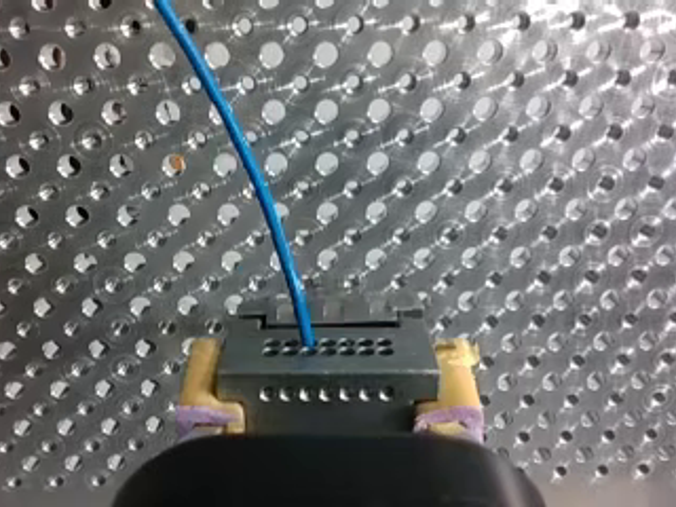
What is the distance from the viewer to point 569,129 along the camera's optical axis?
247 mm

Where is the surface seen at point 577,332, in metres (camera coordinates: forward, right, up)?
(0.277, 0.103, -0.034)

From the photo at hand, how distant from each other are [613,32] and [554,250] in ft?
0.275

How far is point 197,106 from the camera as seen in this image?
238mm

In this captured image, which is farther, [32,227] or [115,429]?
[115,429]

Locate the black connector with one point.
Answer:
(326, 389)

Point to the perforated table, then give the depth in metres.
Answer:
(556,212), 0.258 metres

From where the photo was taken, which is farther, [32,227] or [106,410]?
[106,410]

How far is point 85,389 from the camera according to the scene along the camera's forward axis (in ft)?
0.907

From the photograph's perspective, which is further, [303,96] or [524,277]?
[524,277]

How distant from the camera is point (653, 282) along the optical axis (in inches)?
10.65

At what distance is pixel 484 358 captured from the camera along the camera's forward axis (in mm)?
282

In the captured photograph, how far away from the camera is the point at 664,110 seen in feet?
0.807

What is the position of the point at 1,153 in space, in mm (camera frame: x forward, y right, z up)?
(241, -128, 38)

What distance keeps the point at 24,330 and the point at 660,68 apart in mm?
273

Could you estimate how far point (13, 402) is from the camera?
0.278m

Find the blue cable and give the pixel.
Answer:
(254, 172)

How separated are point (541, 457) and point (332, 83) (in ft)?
0.649

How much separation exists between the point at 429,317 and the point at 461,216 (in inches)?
1.82

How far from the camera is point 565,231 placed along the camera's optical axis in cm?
26.1
